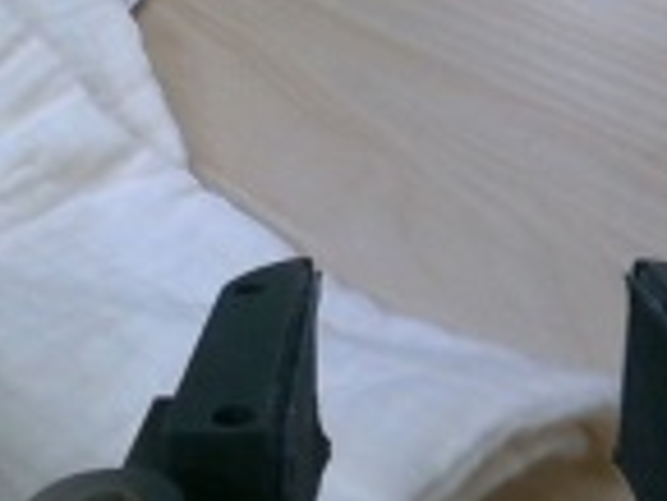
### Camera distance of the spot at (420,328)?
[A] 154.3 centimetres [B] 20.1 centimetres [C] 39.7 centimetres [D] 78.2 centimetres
B

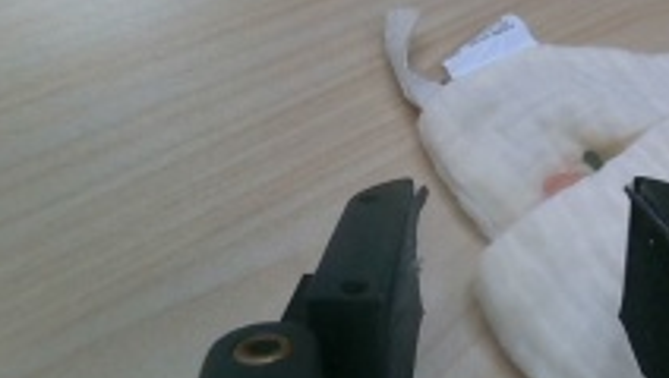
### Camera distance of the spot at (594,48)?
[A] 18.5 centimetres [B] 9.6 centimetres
A

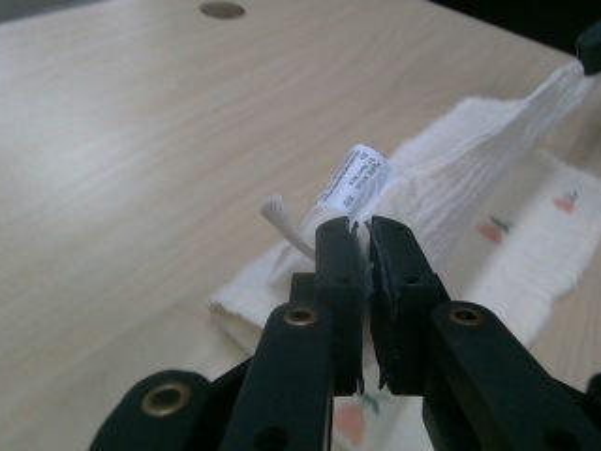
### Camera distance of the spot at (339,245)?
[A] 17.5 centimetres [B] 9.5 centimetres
B

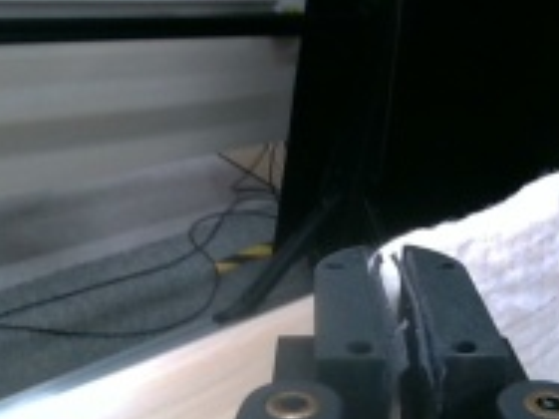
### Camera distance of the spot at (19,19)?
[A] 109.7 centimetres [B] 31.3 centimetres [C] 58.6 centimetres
A

